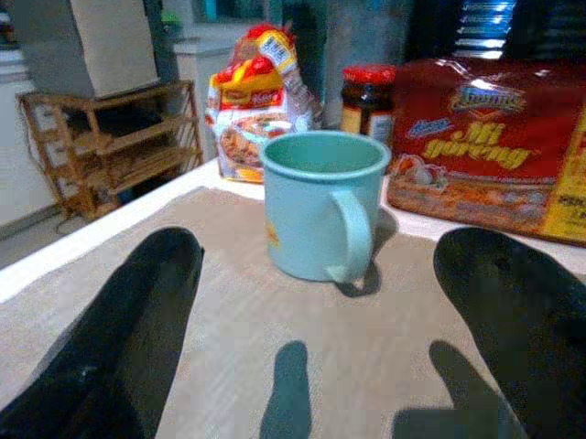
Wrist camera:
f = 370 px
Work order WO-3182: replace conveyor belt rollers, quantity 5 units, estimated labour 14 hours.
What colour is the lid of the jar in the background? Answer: Red
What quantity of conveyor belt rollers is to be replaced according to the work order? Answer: The work order specifies 5 units.
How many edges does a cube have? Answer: A cube has twelve edges.
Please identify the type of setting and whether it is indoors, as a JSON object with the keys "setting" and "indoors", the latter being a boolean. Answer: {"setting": "tabletop in a room", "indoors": true}
closer to camera: the spot at x=558, y=240 or the mug @ x=320, y=204? Answer: mug @ x=320, y=204
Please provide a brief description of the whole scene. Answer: A pale blue-green mug stands on a table between the two dark fingers of a gripper. Behind it are a colourful food bag, a jar with a red lid and a large red package labelled "Mi goreng". A wooden rack is visible in the background on the left.
